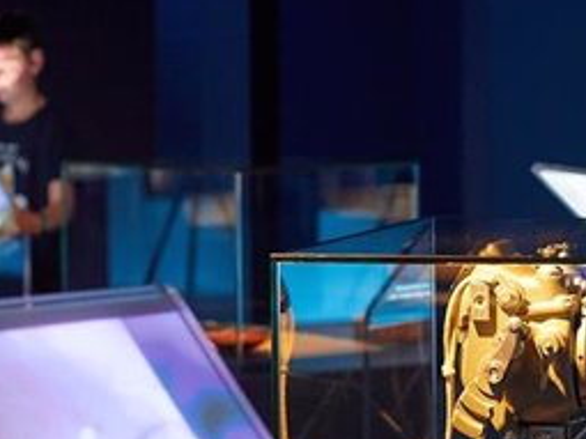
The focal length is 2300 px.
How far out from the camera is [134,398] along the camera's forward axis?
82.7 inches

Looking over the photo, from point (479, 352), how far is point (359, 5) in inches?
254

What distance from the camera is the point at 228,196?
266 inches

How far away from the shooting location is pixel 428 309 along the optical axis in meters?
3.35

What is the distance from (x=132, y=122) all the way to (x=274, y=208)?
9292mm

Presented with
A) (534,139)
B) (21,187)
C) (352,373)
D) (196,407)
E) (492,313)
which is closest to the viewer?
(196,407)

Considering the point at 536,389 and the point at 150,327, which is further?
the point at 536,389

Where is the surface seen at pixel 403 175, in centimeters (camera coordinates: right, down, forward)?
(36, -14, 759)

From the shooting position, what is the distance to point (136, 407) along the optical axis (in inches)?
82.4

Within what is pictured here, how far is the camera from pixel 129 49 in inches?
632

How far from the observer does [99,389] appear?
2088 mm

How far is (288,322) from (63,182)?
3.67 metres

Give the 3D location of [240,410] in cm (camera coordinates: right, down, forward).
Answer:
(-5, 18, 214)

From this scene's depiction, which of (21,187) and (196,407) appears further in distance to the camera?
(21,187)

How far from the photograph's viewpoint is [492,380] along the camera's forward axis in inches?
119

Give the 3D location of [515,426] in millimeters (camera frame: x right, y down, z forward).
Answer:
(300, 278, 3079)

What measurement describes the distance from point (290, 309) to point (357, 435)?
560 mm

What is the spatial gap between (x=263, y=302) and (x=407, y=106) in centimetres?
284

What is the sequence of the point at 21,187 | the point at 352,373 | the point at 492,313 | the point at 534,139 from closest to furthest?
the point at 492,313 → the point at 352,373 → the point at 21,187 → the point at 534,139

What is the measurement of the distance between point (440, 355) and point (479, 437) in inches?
7.6

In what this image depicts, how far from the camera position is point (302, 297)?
3214 mm

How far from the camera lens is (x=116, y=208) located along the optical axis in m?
7.05

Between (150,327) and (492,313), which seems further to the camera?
(492,313)
